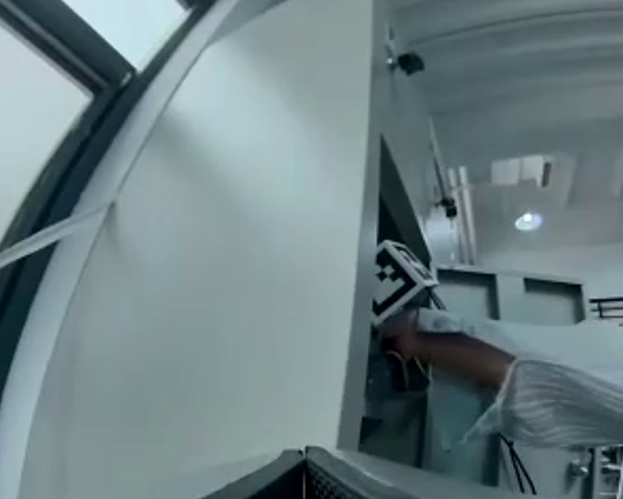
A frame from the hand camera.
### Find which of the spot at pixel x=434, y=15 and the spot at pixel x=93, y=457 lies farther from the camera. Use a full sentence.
Between the spot at pixel x=434, y=15 and the spot at pixel x=93, y=457, the one lying at greater depth is the spot at pixel x=434, y=15.

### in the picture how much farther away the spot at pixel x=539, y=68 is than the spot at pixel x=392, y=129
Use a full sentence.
From the viewpoint, the spot at pixel x=539, y=68 is farther than the spot at pixel x=392, y=129 by approximately 117 centimetres.

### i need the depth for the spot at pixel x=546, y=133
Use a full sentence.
The spot at pixel x=546, y=133 lies at roughly 156 centimetres from the camera.

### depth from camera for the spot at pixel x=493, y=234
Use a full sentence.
The distance from the camera to the spot at pixel x=493, y=234 is 496 centimetres.

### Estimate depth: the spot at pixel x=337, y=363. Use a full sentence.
In camera coordinates, the spot at pixel x=337, y=363 has a depth of 15 centimetres.

